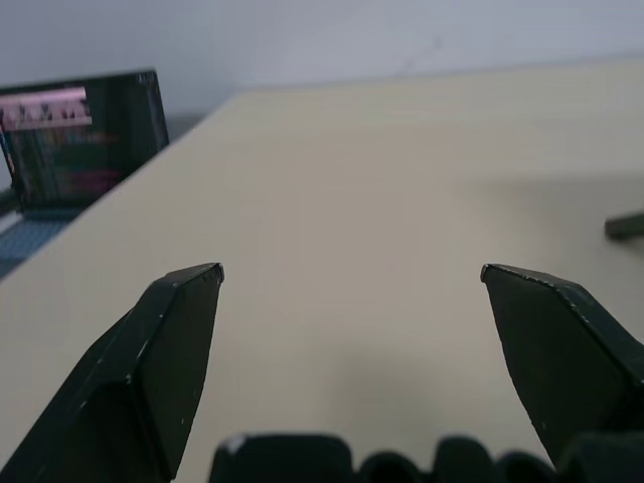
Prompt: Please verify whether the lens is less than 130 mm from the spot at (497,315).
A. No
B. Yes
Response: B.

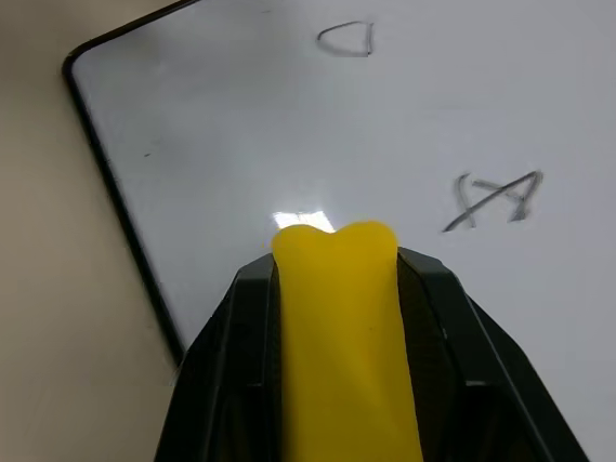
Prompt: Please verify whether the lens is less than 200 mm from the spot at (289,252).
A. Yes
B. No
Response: A.

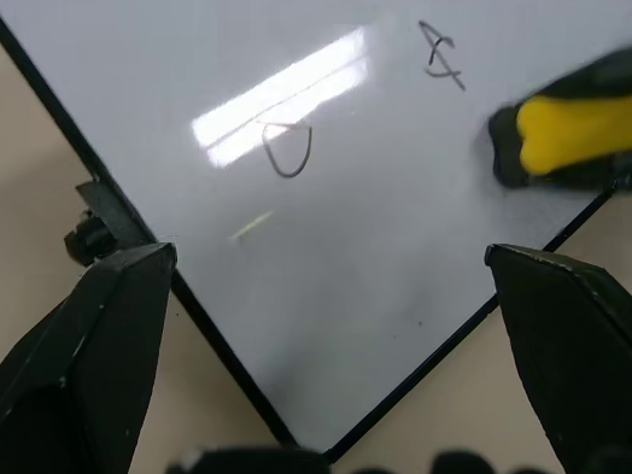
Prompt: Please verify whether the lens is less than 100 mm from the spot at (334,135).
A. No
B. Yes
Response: A.

